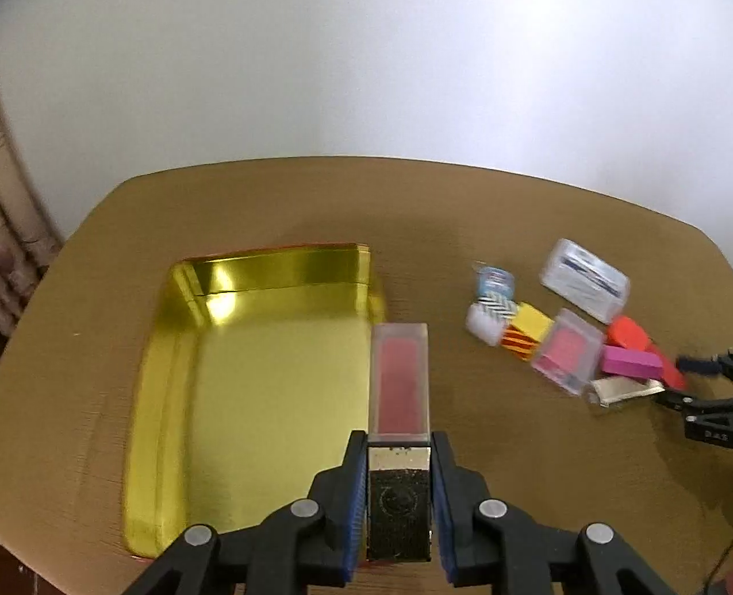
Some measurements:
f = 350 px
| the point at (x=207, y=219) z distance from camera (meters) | 0.42 |
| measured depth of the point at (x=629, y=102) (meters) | 0.38 |
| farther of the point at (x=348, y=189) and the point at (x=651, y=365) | point at (x=348, y=189) |
